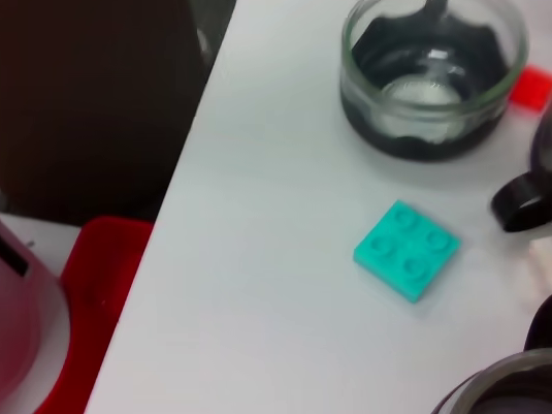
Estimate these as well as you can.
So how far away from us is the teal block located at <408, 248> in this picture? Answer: 25.1 centimeters
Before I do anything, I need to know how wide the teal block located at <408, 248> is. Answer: 3.0 centimeters
